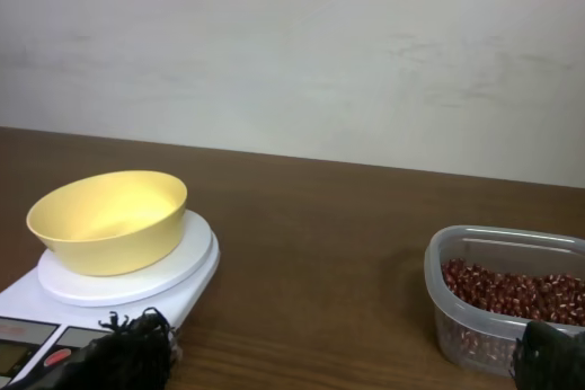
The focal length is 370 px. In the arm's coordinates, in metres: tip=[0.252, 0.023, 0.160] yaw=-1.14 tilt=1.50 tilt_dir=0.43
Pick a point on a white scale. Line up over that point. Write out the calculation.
White scale: at (49, 310)
Spot straight below the gripper: below the picture
Offset right in the picture ~ -0.231 m
Offset up in the picture ~ 0.141 m
Picture right, in the arm's axes = (cos(yaw), sin(yaw)) = (cos(-1.14), sin(-1.14)) = (0.418, -0.909)
Picture up, in the arm's axes = (-sin(yaw), cos(yaw)) = (0.909, 0.418)
Move = offset right * picture right + offset up * picture up = -0.231 * (0.418, -0.909) + 0.141 * (0.909, 0.418) = (0.032, 0.269) m
New position = tip + move = (0.252, 0.023) + (0.032, 0.269) = (0.284, 0.292) m
Distance to move = sqrt(0.032**2 + 0.269**2) = 0.271 m
Lined up to begin with (within 0.02 m)? 0.271 >= 0.02, so no
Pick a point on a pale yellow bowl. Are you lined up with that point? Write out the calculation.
Pale yellow bowl: at (106, 221)
Spot straight below the gripper: below the picture
Offset right in the picture ~ -0.236 m
Offset up in the picture ~ 0.238 m
Picture right, in the arm's axes = (cos(yaw), sin(yaw)) = (cos(-1.14), sin(-1.14)) = (0.418, -0.909)
Picture up, in the arm's axes = (-sin(yaw), cos(yaw)) = (0.909, 0.418)
Move = offset right * picture right + offset up * picture up = -0.236 * (0.418, -0.909) + 0.238 * (0.909, 0.418) = (0.118, 0.314) m
New position = tip + move = (0.252, 0.023) + (0.118, 0.314) = (0.370, 0.337) m
Distance to move = sqrt(0.118**2 + 0.314**2) = 0.335 m
Lined up (within 0.02 m)? 0.335 >= 0.02, so no
